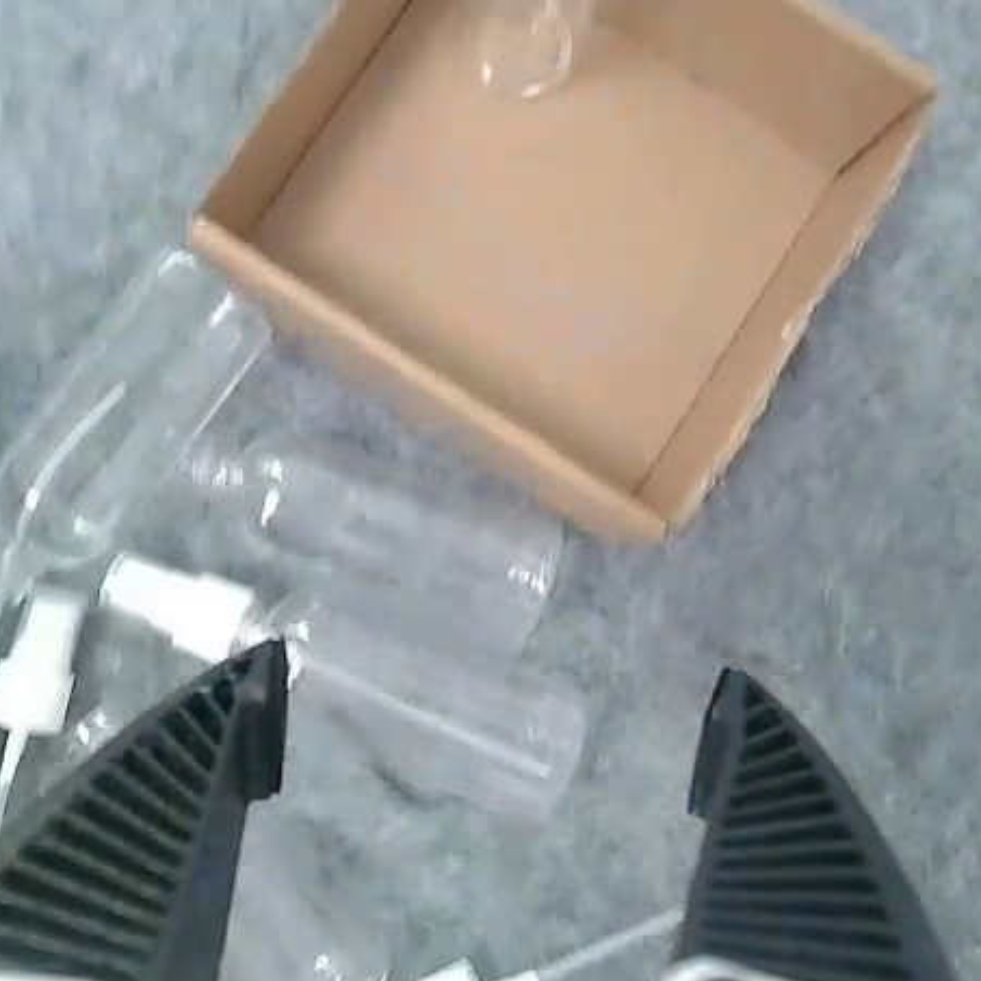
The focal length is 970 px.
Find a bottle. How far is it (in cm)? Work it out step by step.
Location: (475, 737)
Edges: (104, 579), (571, 776)
Size in pixels = √((571 - 104)² + (776 - 579)²) = 507 px
Actual size ≈ 15.9 cm
Depth = focal length · actual size / size in pixels = 970 · 15.9 / 507 = 30.4 cm
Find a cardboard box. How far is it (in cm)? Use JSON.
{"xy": [574, 276], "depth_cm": 32.9}
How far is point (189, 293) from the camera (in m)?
0.334
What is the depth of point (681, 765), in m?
0.313
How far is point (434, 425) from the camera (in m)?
0.308
